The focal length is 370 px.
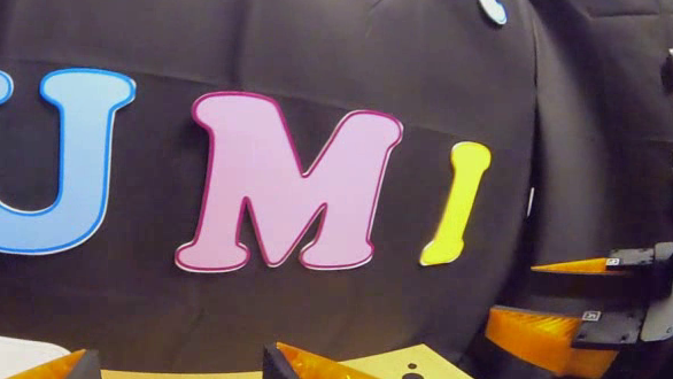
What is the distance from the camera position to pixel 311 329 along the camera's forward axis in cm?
71.7

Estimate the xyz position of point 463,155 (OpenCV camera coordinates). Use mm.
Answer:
(288, -76, 781)

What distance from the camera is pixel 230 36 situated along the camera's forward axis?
0.482m

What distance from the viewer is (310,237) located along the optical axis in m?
0.623

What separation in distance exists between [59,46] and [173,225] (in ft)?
1.146

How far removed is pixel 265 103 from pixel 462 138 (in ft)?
1.512

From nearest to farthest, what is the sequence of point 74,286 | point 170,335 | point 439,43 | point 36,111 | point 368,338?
point 36,111 → point 74,286 → point 170,335 → point 439,43 → point 368,338

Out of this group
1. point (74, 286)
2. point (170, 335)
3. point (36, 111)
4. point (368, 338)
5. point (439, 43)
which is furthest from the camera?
point (368, 338)

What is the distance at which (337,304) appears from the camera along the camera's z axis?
2.363 ft

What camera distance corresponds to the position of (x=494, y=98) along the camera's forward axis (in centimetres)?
82.5

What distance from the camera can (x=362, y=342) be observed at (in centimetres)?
81.6

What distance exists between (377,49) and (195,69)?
1.076ft

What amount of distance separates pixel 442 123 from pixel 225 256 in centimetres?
50.9

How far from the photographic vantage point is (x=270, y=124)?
1.748 ft

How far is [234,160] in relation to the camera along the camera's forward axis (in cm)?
51.8

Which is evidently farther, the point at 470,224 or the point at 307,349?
the point at 470,224

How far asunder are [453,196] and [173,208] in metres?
0.585

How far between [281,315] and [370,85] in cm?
49.7

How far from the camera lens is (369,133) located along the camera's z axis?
0.630 meters

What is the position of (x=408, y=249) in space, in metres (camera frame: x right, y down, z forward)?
(0.161, 0.141, 0.772)

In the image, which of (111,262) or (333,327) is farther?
(333,327)

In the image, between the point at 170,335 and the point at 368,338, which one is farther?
the point at 368,338

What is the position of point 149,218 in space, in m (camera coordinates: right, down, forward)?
(-0.270, 0.052, 0.487)
